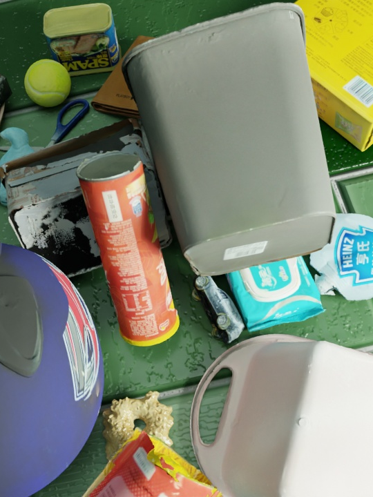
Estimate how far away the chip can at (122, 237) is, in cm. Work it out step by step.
Edge pixels: (103, 153), (157, 344)
Actual span parallel to the image plane ≈ 21.8 cm
Apparent span = √((157 - 103)² + (344 - 153)²) = 198 px
Focal length ≈ 630 px
Distance = focal length · actual span / apparent span = 630 · 21.8 / 198 = 69.4 cm
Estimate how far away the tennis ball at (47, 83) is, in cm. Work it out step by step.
Edge pixels: (48, 58), (48, 107)
Actual span parallel to the image plane ≈ 6.9 cm
Apparent span = 107 - 58 = 49 px
Distance = focal length · actual span / apparent span = 630 · 6.9 / 49 = 88.7 cm
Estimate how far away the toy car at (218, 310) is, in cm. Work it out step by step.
Edge pixels: (198, 276), (233, 341)
Actual span parallel to the image plane ≈ 8.7 cm
Apparent span = √((233 - 198)² + (341 - 276)²) = 74 px
Distance = focal length · actual span / apparent span = 630 · 8.7 / 74 = 74.1 cm
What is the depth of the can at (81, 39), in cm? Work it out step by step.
Edge pixels: (46, 39), (117, 39)
Actual span parallel to the image plane ≈ 10.2 cm
Apparent span = 117 - 46 = 71 px
Distance = focal length · actual span / apparent span = 630 · 10.2 / 71 = 90.5 cm
